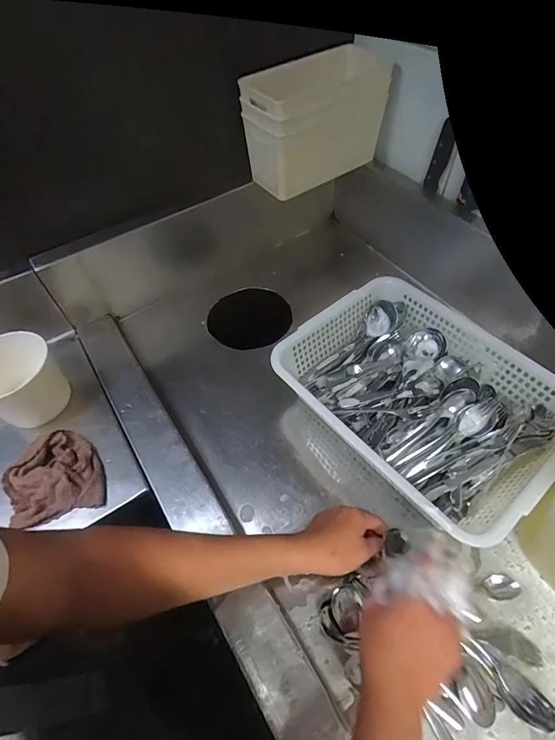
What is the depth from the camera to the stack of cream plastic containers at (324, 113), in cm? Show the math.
Opposite edges: (314, 53), (314, 188)
Physical size parallel to the image plane ~ 26.3 cm
Size in the image = 188 - 53 = 135 px
Focal length ~ 380 px
Depth = focal length * physical size / size in the image = 380 * 26.3 / 135 = 74.0 cm
